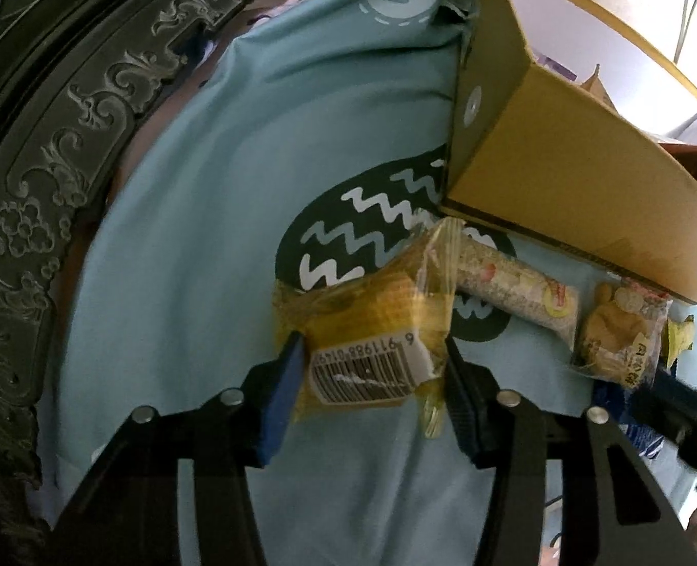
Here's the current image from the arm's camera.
depth of the spot at pixel (338, 343):
4.0 in.
measured depth of the spot at pixel (321, 87):
8.2 in.
estimated depth of the spot at pixel (355, 229):
7.2 in.
line length the spot at pixel (338, 343) to the spot at pixel (317, 255):
3.4 in.
lens-to-spot at pixel (249, 87) distance:
8.0 in.
sensor-to-spot at pixel (537, 228) distance:
6.6 in.
the spot at pixel (321, 87) distance from the spot at pixel (355, 229):
4.9 in.
